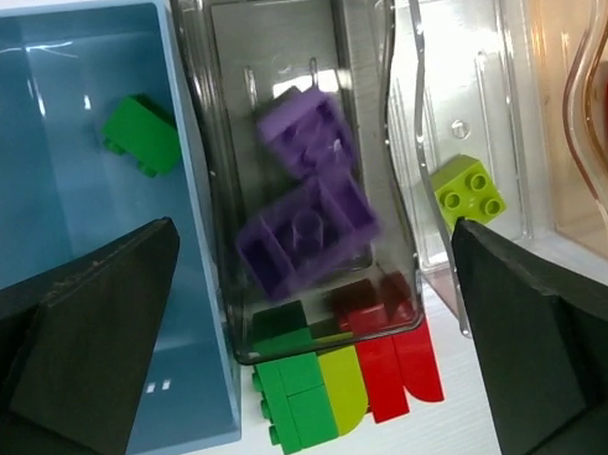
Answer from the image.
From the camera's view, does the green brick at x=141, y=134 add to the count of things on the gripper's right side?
no

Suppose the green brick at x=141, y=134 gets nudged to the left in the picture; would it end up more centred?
no

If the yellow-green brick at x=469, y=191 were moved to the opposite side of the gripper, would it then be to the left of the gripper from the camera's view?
yes

